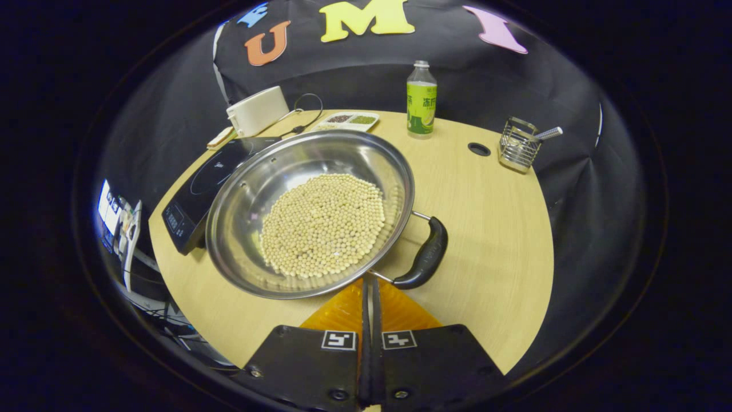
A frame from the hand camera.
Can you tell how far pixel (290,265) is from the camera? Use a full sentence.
The range from the camera to pixel (290,265) is 19.4 cm.

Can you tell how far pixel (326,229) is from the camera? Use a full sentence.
The range from the camera to pixel (326,229) is 22.2 cm.

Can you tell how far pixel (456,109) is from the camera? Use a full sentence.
The range from the camera to pixel (456,109) is 49.1 cm.

